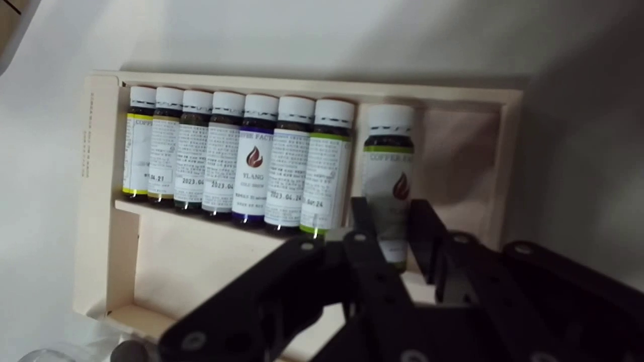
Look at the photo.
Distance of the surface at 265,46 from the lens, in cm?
23.4
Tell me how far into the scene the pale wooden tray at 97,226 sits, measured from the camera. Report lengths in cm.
26.9
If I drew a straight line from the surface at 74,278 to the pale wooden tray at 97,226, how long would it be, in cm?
8.6
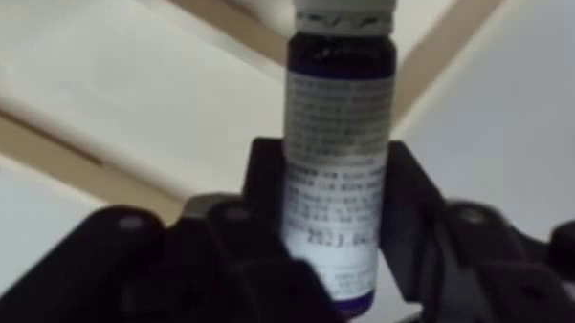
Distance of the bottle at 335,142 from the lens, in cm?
15.4
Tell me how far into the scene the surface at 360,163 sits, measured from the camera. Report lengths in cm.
15.7
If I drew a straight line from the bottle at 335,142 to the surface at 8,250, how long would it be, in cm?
21.9
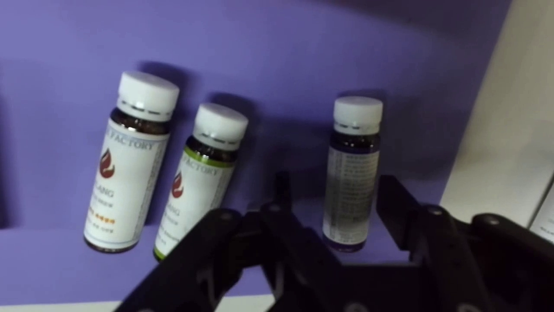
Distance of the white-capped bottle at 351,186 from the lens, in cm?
15.6
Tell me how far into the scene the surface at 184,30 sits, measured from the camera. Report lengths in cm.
13.6
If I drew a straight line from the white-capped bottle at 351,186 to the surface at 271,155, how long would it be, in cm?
4.4
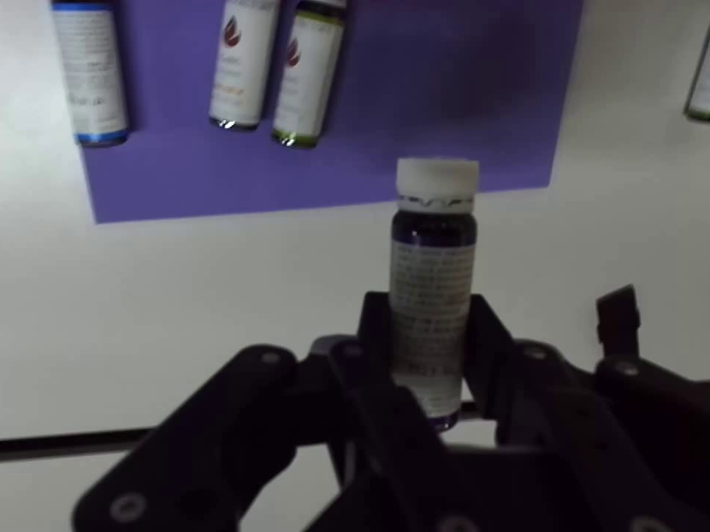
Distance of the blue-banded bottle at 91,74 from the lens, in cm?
23.1
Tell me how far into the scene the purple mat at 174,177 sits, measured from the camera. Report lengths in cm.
28.4
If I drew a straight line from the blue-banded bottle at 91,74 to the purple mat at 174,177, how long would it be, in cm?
6.7
